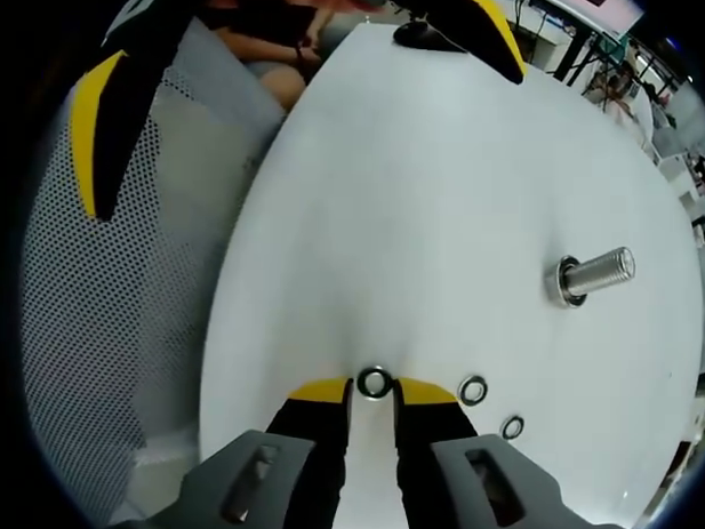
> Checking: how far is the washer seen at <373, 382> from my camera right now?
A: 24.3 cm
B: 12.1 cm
B
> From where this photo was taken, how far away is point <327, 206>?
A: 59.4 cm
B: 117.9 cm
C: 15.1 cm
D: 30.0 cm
C
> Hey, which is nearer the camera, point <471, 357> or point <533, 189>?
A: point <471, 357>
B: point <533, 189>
A
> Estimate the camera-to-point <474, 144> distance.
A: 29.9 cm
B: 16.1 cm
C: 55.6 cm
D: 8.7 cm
B
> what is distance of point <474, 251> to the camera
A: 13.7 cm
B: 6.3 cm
A
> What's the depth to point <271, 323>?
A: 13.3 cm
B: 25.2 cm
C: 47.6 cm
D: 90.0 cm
A
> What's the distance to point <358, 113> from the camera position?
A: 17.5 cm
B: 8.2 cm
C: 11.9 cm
A
